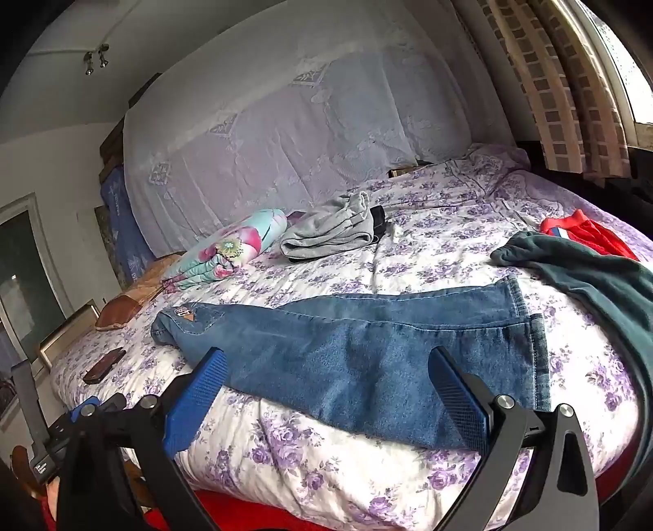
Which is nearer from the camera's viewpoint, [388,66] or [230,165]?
[388,66]

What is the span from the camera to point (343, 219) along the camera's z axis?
61.8 cm

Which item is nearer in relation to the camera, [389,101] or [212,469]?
[212,469]

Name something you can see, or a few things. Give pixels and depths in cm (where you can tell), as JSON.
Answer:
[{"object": "folded grey garment", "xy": [330, 233], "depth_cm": 62.3}, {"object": "dark green garment", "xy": [591, 281]}, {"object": "jeans", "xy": [347, 351], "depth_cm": 26.9}]

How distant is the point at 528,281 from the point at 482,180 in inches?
21.45

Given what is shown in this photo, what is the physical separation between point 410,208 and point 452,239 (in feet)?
0.949

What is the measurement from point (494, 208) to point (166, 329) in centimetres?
79.7

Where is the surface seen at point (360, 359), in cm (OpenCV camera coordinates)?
(3.3, 8.3, 24.9)

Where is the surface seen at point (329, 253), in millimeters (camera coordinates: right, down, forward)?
(1, -65, 630)

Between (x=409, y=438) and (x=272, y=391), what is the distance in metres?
0.150

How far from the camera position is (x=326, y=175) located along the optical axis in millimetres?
946

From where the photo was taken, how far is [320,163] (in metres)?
0.929

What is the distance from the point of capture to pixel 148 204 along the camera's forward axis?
110.2 cm

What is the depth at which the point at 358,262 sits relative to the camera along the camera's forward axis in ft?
1.758

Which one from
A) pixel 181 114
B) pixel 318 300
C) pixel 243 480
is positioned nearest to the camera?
pixel 243 480

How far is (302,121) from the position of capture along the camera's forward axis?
86.5 cm

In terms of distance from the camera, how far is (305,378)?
24.8 cm

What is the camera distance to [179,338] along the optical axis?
1.191 ft
